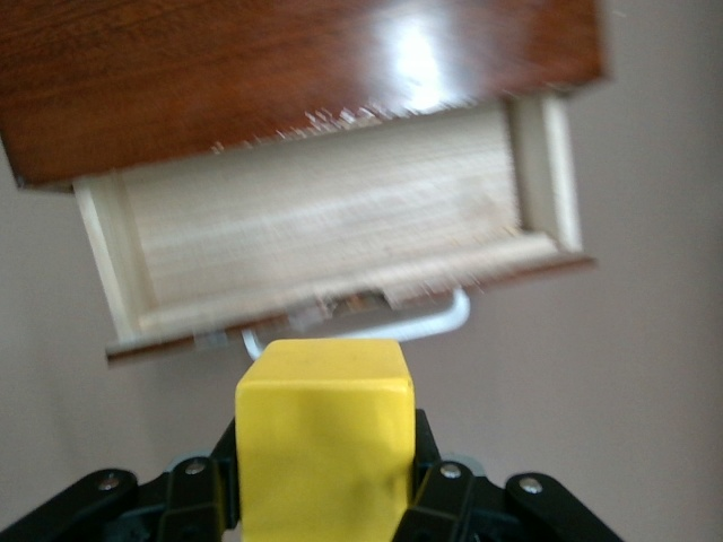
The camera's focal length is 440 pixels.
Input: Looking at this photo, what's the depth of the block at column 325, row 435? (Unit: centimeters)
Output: 12.3
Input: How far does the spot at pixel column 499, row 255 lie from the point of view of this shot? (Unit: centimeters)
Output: 31.1
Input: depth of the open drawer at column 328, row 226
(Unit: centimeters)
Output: 34.2
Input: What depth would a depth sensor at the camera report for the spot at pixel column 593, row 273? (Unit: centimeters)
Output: 49.3
